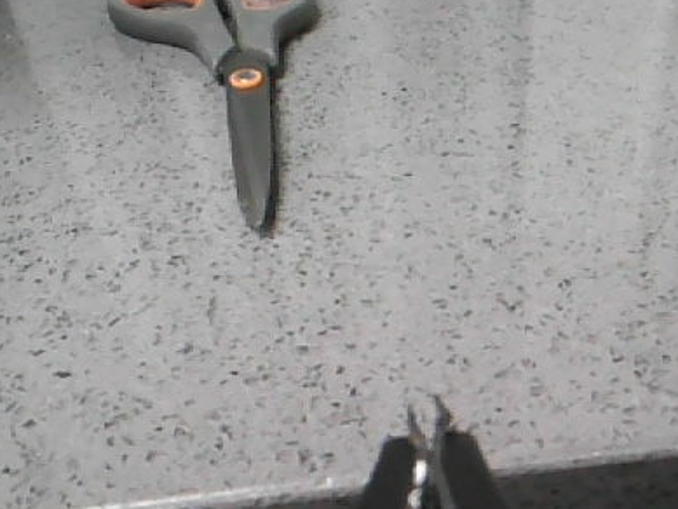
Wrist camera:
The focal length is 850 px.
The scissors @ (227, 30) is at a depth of 32 centimeters.
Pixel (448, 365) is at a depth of 19 centimeters.
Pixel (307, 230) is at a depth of 23 centimeters.
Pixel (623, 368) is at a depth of 18 centimeters.
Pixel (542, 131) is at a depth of 27 centimeters.
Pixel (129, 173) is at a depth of 27 centimeters.
